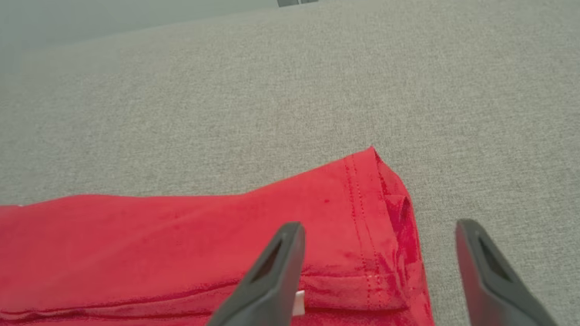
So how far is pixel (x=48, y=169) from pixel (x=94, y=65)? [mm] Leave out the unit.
153
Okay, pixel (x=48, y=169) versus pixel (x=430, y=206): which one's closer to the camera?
pixel (x=430, y=206)
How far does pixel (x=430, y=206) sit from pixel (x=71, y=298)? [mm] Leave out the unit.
184
